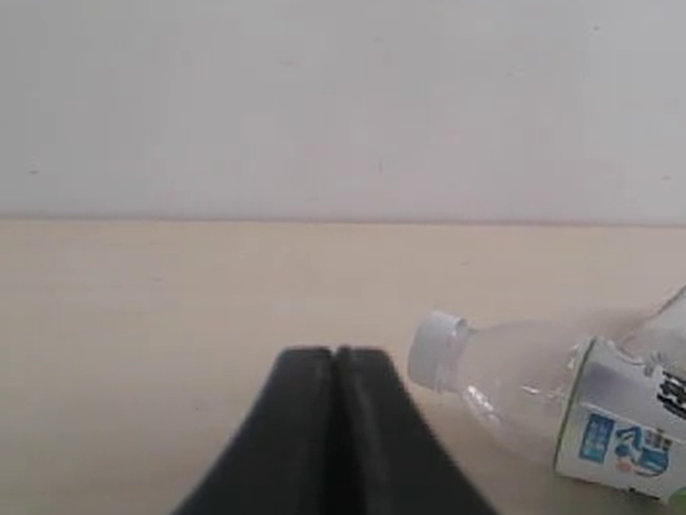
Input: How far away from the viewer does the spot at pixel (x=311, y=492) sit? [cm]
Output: 8.6 cm
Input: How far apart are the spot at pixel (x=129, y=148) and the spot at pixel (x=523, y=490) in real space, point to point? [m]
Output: 0.352 m
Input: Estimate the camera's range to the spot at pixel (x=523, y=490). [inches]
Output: 18.9 in
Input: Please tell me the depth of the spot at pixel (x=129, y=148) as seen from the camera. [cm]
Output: 66.1 cm
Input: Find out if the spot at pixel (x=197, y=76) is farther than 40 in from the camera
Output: No
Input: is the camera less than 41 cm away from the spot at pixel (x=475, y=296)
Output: No
